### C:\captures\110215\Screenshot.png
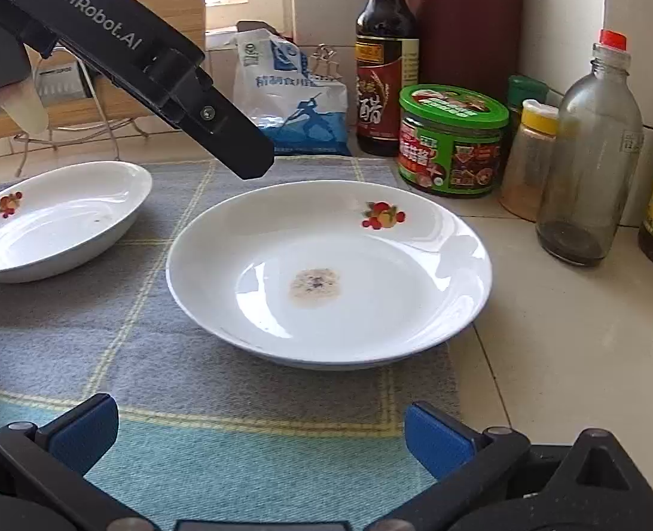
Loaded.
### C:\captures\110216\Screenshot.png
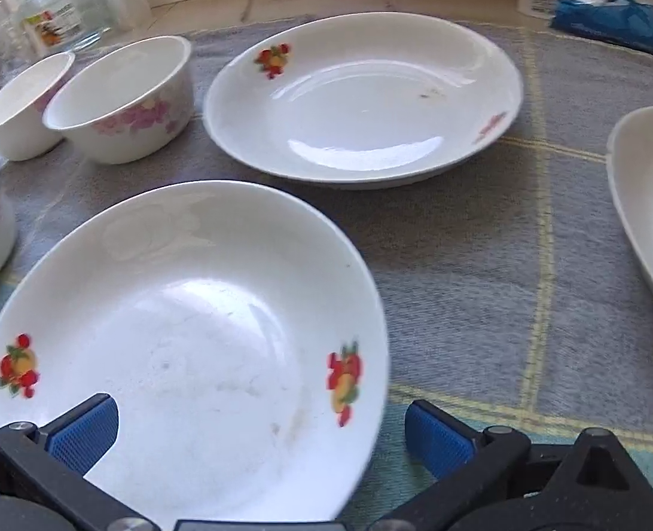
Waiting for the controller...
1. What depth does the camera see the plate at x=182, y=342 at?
~18.0 cm.
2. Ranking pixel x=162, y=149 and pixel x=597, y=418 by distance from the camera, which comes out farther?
Pixel x=162, y=149.
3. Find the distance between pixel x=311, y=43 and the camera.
~28.9 cm.
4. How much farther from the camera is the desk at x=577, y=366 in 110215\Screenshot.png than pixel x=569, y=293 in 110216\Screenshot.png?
4.8 cm.
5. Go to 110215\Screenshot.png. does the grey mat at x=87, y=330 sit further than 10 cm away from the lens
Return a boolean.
True
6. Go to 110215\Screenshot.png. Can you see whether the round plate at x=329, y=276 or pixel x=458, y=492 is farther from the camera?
The round plate at x=329, y=276.
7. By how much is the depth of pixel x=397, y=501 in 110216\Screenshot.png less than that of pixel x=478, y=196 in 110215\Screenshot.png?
25.3 cm.
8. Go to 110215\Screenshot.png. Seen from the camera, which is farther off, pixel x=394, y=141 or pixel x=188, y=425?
Pixel x=394, y=141.
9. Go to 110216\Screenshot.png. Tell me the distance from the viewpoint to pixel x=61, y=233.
~24.5 cm.
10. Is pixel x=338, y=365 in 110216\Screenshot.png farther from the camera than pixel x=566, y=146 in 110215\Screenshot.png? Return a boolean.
False
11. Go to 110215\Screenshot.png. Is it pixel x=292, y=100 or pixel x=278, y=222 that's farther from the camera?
Pixel x=292, y=100.
